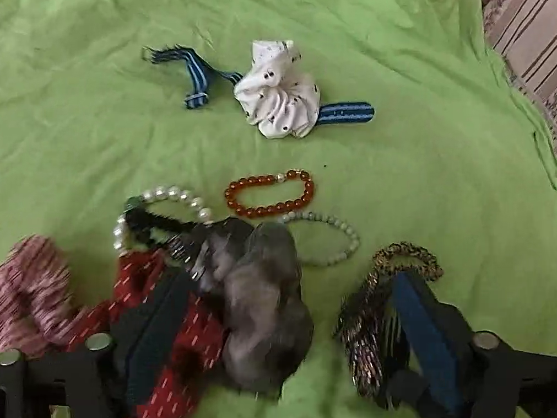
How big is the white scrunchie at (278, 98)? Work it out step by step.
Real span: about 8.0 cm
Opposite edges: (276, 41), (276, 138)
Span in the image = 138 - 41 = 97 px
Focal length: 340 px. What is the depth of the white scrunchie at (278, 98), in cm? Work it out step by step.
Depth = focal length * real span / span in the image = 340 * 8.0 / 97 = 28.0 cm
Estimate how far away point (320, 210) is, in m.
0.263
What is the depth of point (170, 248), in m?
0.176
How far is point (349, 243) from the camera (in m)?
0.254
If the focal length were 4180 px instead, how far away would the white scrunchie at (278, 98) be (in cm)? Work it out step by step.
Depth = focal length * real span / span in the image = 4180 * 8.0 / 97 = 344.7 cm
